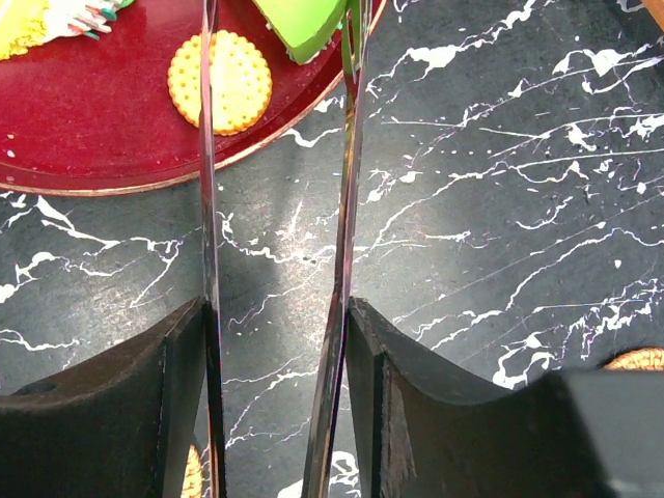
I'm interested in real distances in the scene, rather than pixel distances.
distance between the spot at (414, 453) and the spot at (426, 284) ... 19.9 cm
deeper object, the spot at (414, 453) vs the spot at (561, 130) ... The spot at (561, 130)
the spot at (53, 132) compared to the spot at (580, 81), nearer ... The spot at (53, 132)
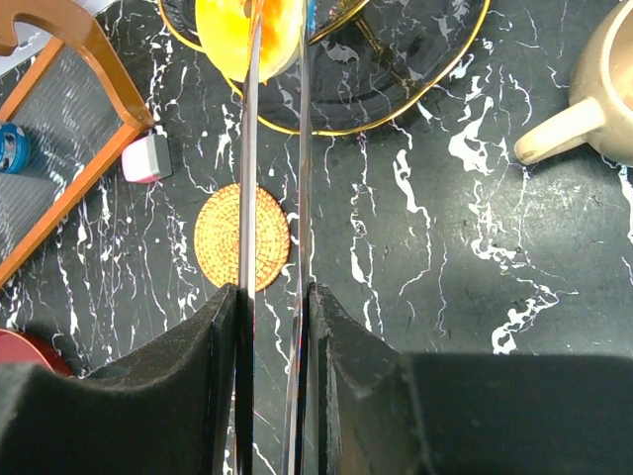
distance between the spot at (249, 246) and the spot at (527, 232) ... 24.8 cm
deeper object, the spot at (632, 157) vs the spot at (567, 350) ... The spot at (567, 350)
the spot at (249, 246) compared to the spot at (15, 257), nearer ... The spot at (249, 246)
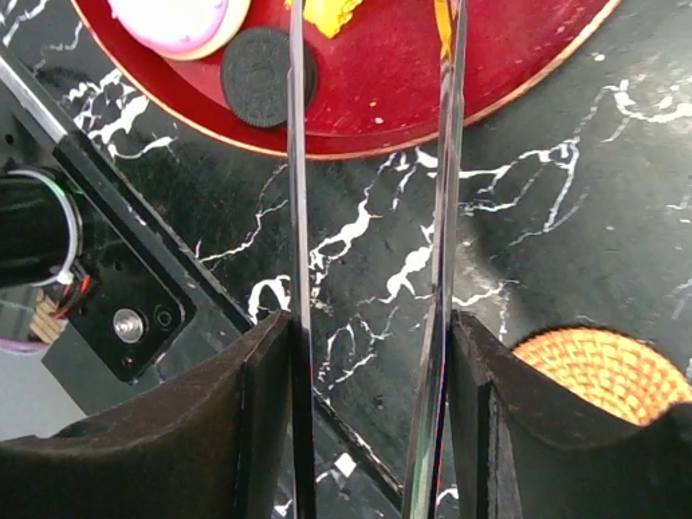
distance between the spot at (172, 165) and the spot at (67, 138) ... 7.3 cm
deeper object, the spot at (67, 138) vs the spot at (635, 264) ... The spot at (67, 138)
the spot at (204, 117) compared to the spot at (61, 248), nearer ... The spot at (204, 117)
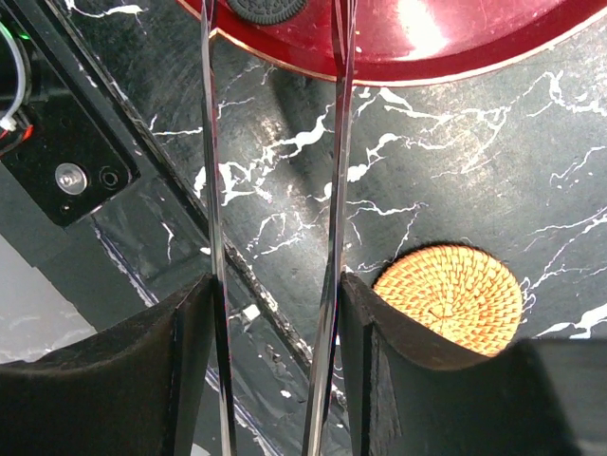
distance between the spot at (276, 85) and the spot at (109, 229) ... 14.5 cm
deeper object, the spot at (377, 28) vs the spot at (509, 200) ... The spot at (509, 200)
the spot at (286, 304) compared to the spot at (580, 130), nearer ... The spot at (580, 130)
